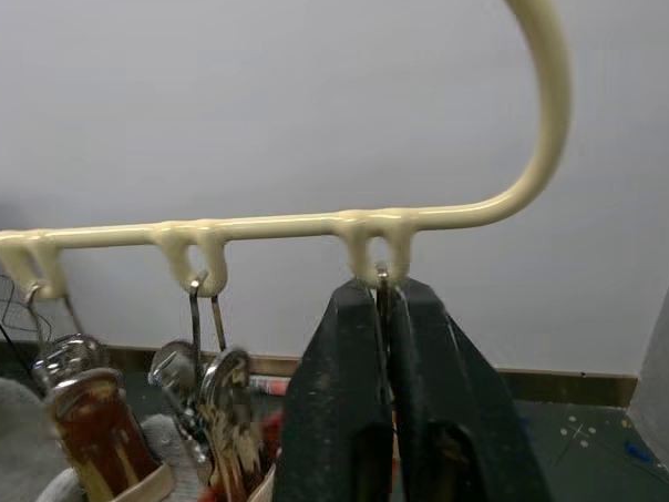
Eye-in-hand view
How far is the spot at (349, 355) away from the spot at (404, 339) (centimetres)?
1.1 centimeters
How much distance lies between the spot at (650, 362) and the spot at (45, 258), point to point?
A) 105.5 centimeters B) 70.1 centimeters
A) 105.5 centimeters
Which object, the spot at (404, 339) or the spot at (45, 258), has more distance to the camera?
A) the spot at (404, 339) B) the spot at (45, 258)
B) the spot at (45, 258)
